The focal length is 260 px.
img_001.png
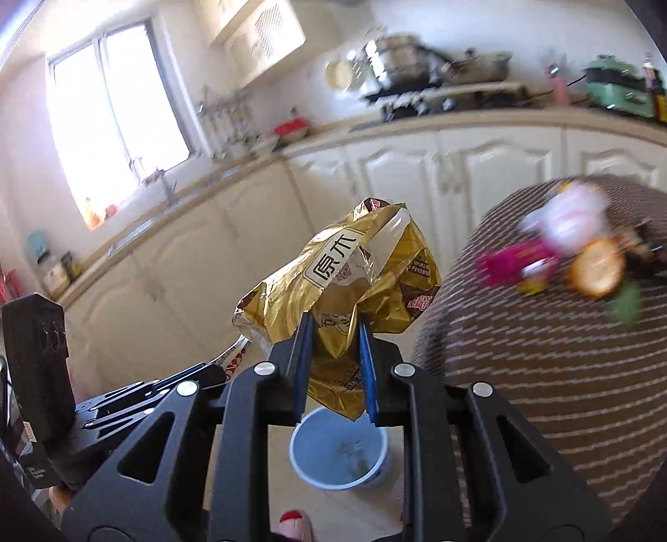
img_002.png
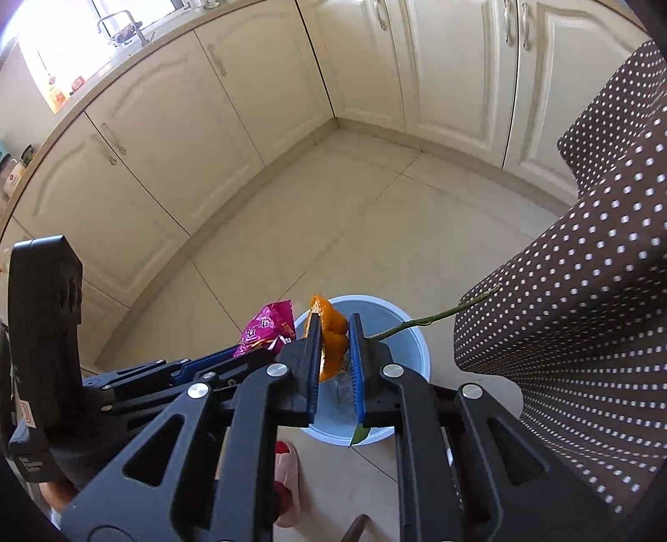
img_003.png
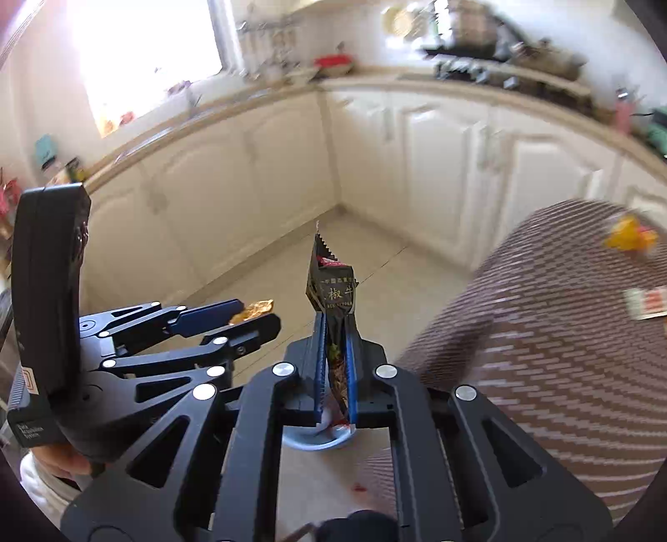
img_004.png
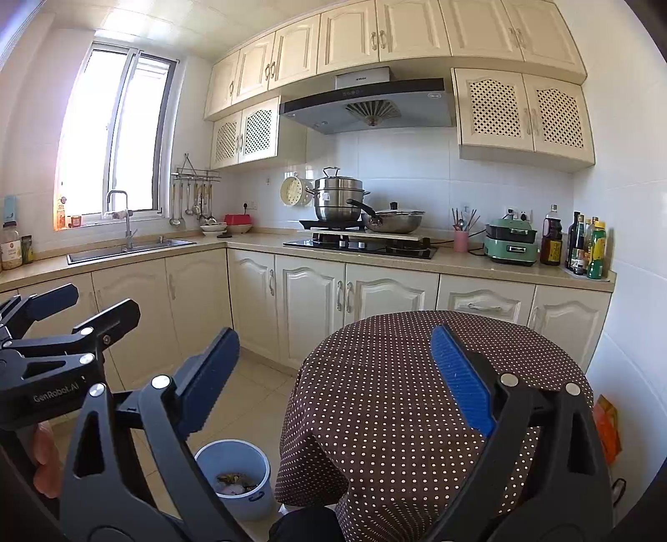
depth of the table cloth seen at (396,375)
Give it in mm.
It's roughly 394mm from the lens.
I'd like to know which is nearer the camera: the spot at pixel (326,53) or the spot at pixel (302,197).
I'd say the spot at pixel (326,53).
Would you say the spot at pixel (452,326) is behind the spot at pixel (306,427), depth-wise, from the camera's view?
yes
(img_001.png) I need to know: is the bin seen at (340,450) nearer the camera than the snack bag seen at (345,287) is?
no
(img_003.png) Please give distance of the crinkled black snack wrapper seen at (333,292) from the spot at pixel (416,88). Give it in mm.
I'd say 865mm.
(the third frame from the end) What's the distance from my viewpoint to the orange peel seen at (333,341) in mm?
The depth is 117mm.
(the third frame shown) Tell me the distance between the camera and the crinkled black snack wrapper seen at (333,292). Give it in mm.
Close to 124mm.
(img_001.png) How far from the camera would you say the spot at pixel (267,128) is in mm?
1722mm or so.
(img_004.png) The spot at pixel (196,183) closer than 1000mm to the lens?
no
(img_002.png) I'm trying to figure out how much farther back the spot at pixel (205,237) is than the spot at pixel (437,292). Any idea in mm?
The gap is 321mm.
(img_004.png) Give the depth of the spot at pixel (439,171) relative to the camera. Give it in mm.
Estimated at 1375mm.
